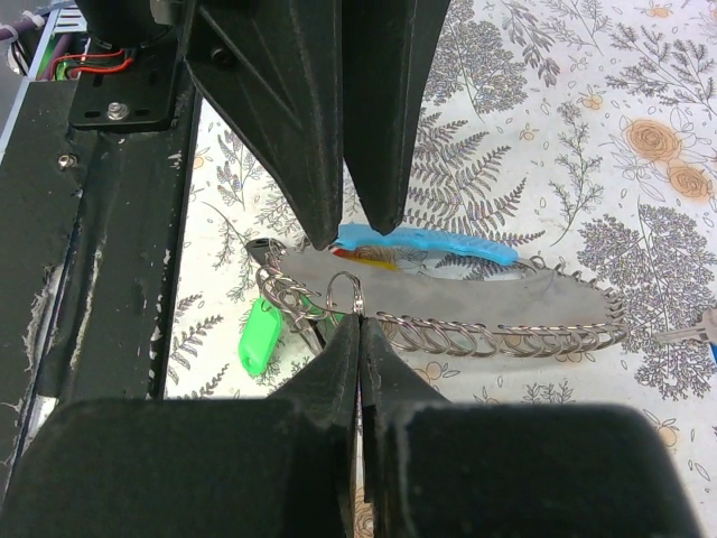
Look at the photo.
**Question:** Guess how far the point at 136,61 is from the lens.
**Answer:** I'd say 0.330 metres.

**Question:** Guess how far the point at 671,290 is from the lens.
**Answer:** I'd say 0.268 metres.

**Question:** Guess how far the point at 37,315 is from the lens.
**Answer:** I'd say 0.247 metres.

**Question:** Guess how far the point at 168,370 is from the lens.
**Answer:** I'd say 0.240 metres.

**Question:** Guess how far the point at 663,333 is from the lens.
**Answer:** I'd say 0.253 metres.

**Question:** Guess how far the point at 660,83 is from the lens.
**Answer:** I'd say 0.346 metres.

